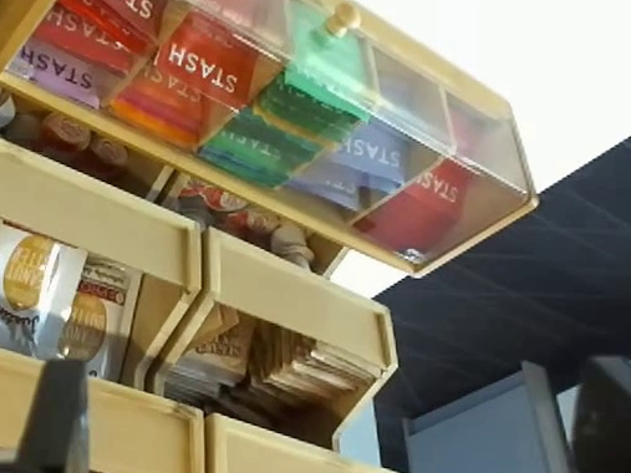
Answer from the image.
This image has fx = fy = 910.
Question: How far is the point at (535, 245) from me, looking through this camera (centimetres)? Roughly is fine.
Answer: Approximately 248 centimetres

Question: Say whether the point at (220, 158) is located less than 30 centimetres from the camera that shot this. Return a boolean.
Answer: False

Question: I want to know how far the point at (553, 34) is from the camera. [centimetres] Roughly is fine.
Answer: Approximately 67 centimetres

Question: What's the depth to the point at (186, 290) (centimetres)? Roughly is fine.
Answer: Approximately 56 centimetres

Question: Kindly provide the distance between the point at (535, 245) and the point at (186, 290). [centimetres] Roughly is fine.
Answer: Approximately 202 centimetres

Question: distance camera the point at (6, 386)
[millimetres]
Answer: Approximately 421 millimetres

